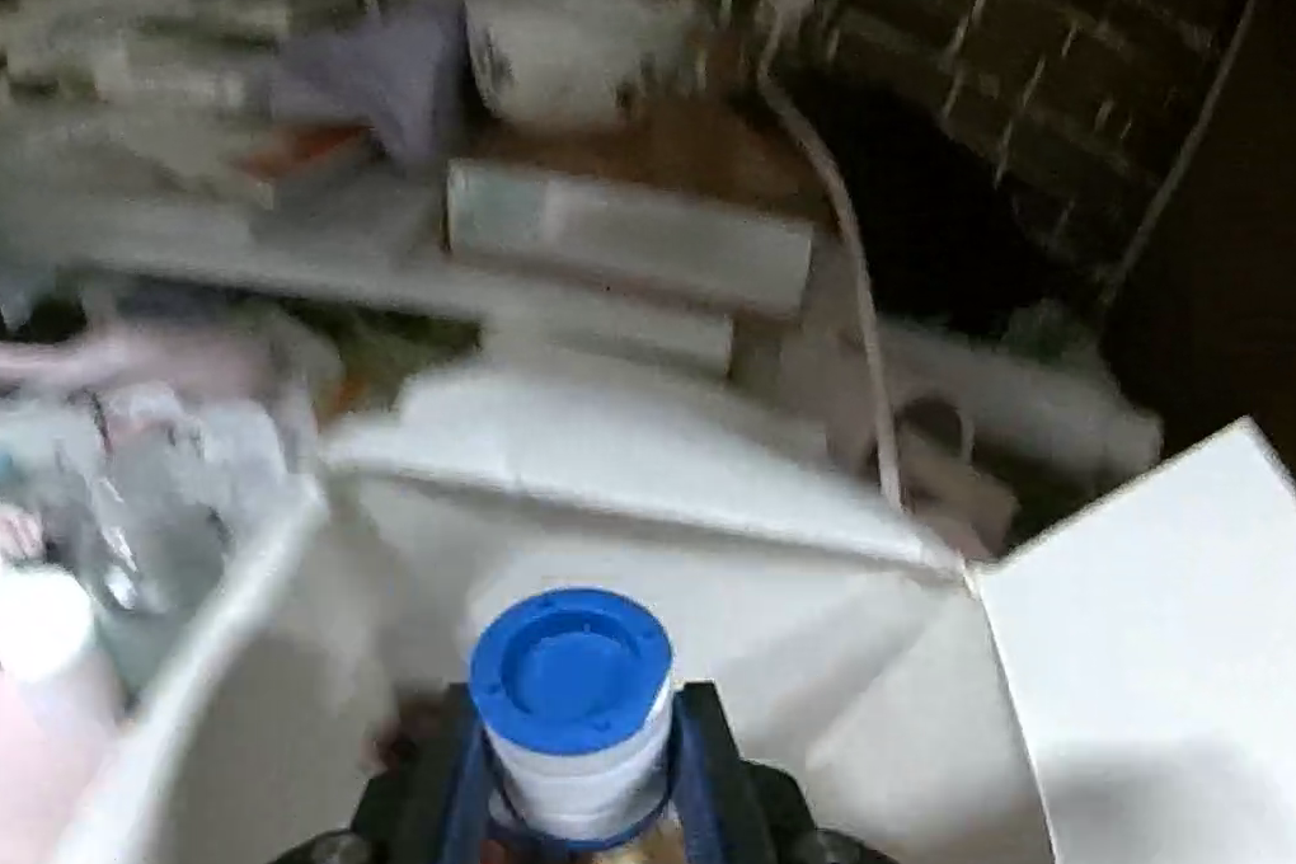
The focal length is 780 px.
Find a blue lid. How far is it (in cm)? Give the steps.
Position in the image: (571, 684)
Edges: (470, 660), (665, 682)
Span in pixels = √((665 - 470)² + (682 - 660)²) = 196 px
Actual span ≈ 2.9 cm
Distance from the camera = focal length × actual span / span in pixels = 780 × 2.9 / 196 = 11.5 cm
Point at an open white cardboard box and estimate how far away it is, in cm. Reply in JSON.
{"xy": [1193, 658], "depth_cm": 10.6}
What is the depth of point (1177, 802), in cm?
9.8
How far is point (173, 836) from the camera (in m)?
0.114
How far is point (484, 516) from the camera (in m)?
0.174
